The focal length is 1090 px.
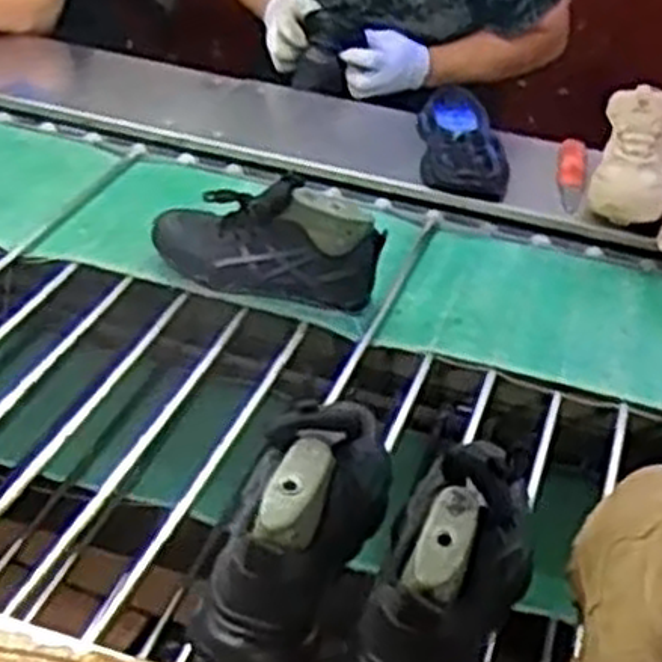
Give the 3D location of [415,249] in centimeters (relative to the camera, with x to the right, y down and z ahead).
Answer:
(11.4, -10.9, 146.5)

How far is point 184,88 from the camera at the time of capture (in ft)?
6.225

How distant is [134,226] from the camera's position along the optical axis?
1440 mm

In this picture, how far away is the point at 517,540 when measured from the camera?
0.893m

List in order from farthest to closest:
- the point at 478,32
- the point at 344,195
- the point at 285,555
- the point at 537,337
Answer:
the point at 478,32 > the point at 344,195 > the point at 537,337 > the point at 285,555

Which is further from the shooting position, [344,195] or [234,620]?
[344,195]

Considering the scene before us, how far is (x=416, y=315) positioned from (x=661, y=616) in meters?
0.640

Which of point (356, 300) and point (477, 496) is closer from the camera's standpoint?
point (477, 496)

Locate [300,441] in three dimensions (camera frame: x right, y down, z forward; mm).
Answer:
(-23, 85, 841)

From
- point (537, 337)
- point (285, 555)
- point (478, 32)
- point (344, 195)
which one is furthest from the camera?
point (478, 32)

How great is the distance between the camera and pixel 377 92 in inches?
75.46

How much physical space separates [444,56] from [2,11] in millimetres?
791

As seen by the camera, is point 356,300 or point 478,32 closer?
point 356,300

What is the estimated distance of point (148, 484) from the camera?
1611mm

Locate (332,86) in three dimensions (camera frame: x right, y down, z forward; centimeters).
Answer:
(0.3, -42.4, 189.9)

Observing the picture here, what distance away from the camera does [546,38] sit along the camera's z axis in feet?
6.387

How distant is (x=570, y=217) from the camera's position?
58.78 inches

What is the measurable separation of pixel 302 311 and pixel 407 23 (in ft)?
2.687

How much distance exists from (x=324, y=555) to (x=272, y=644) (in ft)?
0.251

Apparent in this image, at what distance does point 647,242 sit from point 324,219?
0.461 meters

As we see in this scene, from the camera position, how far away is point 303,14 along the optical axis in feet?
6.113

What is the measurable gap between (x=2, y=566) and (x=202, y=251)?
1.979 ft

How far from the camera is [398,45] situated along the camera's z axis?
1899 mm
